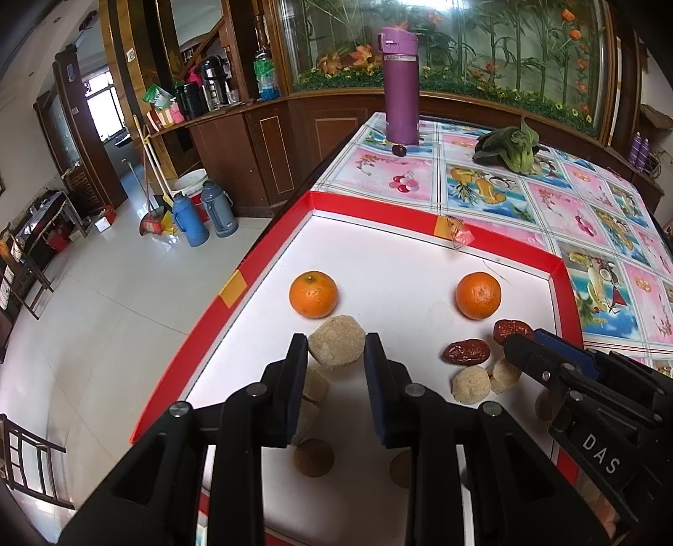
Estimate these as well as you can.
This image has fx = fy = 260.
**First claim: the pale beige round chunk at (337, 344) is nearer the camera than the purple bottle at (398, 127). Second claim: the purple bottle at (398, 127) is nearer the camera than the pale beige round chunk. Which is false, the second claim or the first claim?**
the second claim

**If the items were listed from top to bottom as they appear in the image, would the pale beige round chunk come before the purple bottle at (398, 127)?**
no

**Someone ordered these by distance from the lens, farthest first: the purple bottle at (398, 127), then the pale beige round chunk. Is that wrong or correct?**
correct

